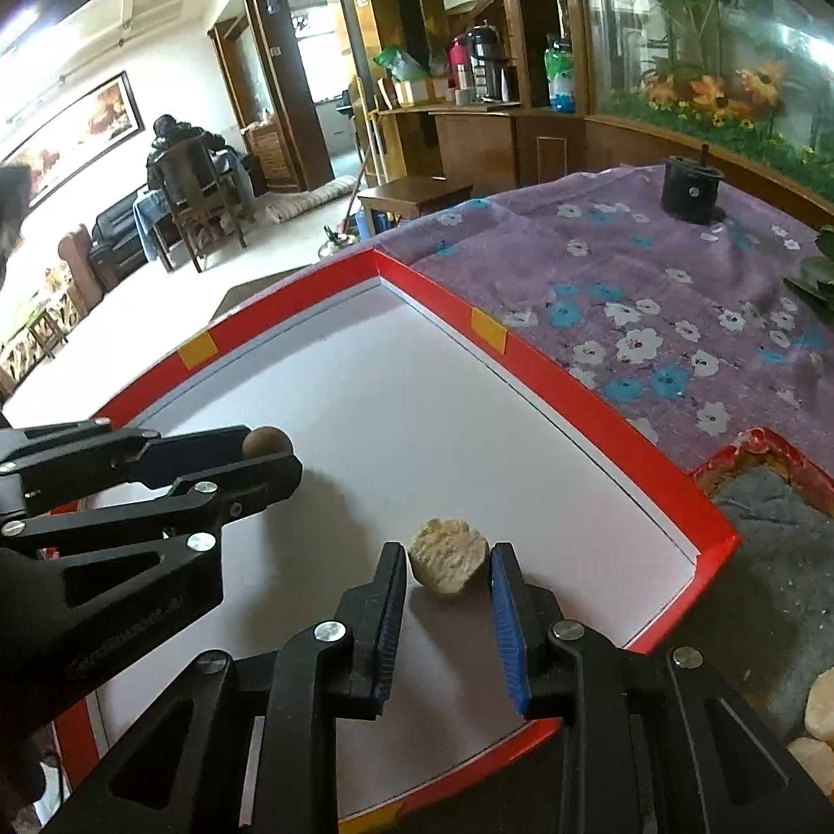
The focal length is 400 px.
Measured from the camera's view, what's the offset of the pale cut fruit chunk seen at (448, 563) from the purple flowered cloth seen at (662, 308) in left/right, up/down and forward/back? Report lengths in centimetres. No need to be exact.
=> left: 13 / down: 12 / back: 9
Against the pale cut fruit chunk, is the black container seen at (691, 183) nearer to or farther from the camera? Reply closer or farther.
=> farther
With fingers that open to 6 centimetres, is the pale cut fruit chunk narrow enough for the gripper to close around it? True or false?
=> True.
Which way, left or right, should the pale cut fruit chunk be dragged across the image to reach the black container seen at (691, 183)?
=> right
Compared to the pale cut fruit chunk, is the black container seen at (691, 183) down or up on screen?
=> up
